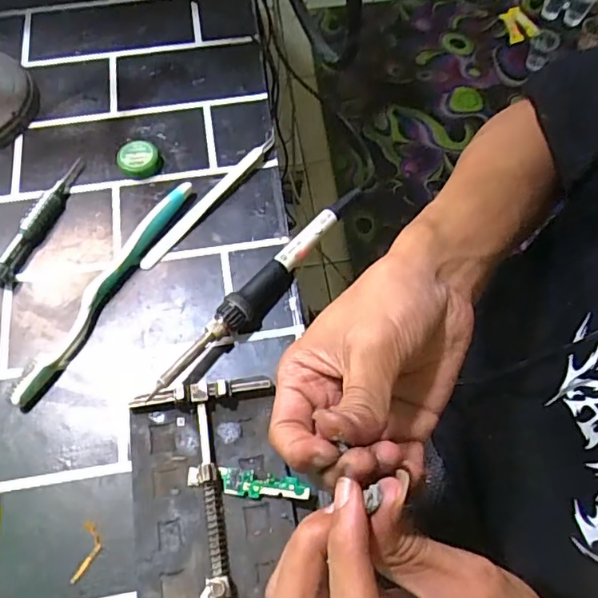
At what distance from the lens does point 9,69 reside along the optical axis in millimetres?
457

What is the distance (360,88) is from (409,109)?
0.471 feet

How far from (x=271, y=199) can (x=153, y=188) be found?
0.091 metres

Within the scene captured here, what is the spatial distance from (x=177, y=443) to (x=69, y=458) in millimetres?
66

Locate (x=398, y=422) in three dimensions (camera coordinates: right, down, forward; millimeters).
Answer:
(47, 58, 264)

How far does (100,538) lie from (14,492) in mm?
60

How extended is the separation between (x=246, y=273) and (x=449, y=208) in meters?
0.147

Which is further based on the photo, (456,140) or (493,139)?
(456,140)

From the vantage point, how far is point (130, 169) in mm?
422

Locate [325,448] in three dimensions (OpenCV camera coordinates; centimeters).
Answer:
(1.0, 5.7, 21.3)

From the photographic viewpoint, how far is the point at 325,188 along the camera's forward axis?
1.422 metres

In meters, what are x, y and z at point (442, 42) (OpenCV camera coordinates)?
(0.411, -0.733, 1.601)

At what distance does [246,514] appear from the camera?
31.5 centimetres

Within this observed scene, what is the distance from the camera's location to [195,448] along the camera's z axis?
0.329 m

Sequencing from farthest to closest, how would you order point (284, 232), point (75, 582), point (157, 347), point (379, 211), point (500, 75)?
point (500, 75), point (379, 211), point (284, 232), point (157, 347), point (75, 582)

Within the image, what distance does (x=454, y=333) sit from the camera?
272 mm

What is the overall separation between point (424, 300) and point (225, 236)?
0.191m

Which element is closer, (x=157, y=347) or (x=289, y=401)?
(x=289, y=401)

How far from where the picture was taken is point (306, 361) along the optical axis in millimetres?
264

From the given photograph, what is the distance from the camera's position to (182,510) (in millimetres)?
315

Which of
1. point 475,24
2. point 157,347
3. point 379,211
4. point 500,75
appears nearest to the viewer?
point 157,347

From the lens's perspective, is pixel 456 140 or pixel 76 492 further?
pixel 456 140

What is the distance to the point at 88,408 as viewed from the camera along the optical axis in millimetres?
348
